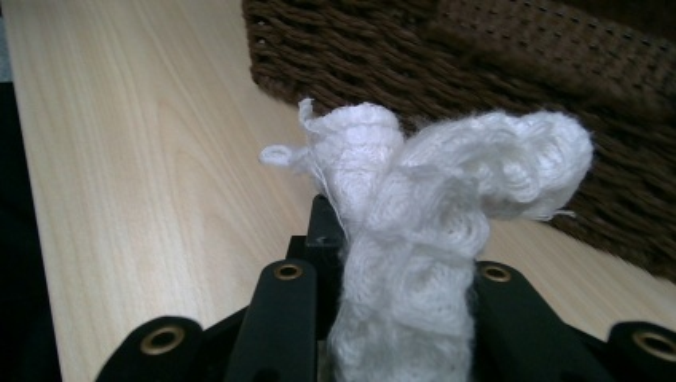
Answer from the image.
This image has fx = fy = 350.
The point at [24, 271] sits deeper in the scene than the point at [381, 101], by 53 mm.
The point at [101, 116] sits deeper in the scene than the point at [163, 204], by 25 mm.
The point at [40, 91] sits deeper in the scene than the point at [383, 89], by 39 mm.
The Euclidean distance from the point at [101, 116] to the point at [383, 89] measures 155 mm.
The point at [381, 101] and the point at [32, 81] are 203 mm apart.
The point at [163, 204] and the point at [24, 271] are 132 mm apart.
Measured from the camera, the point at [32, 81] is 200 mm away.
